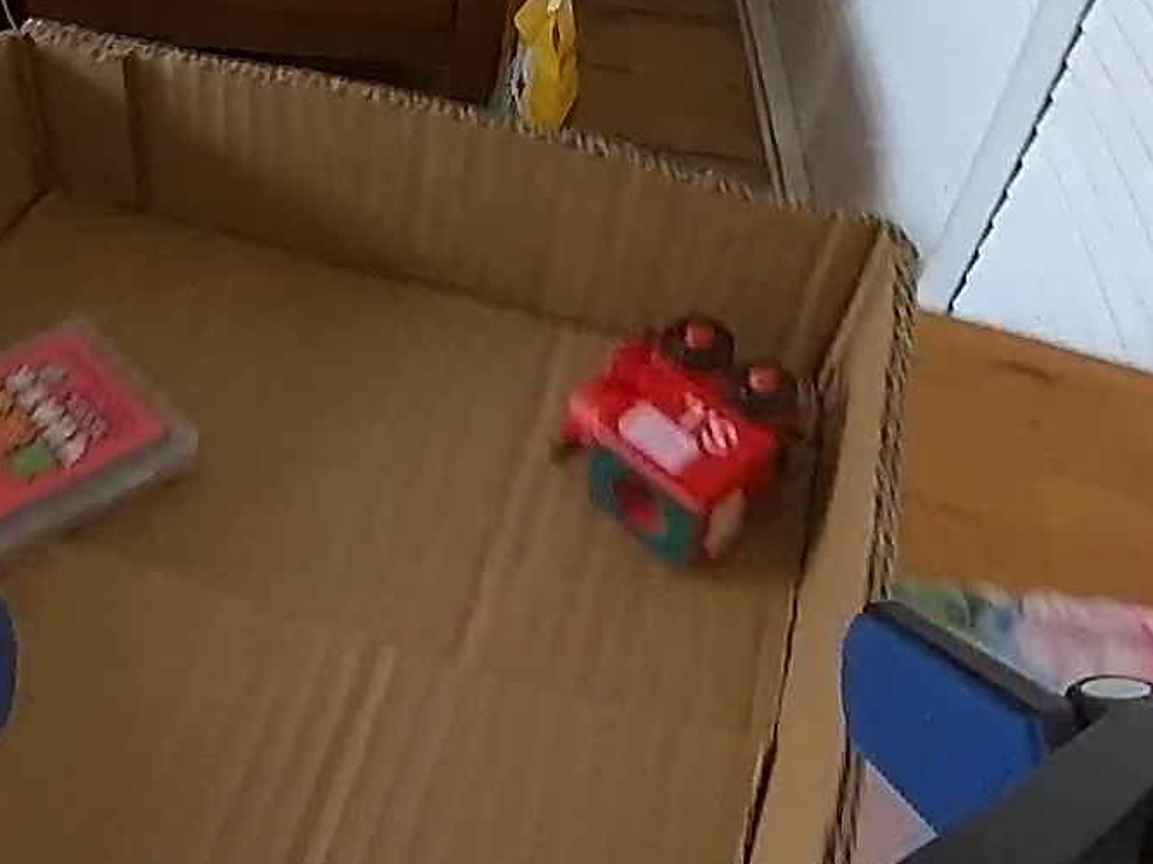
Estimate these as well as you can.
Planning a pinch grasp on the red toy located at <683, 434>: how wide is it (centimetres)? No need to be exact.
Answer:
4cm, roughly.
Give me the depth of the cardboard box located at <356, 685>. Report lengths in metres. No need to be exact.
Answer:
The cardboard box located at <356, 685> sits about 0.26m away.
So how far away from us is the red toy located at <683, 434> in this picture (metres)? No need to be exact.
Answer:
Looks like 0.27m.
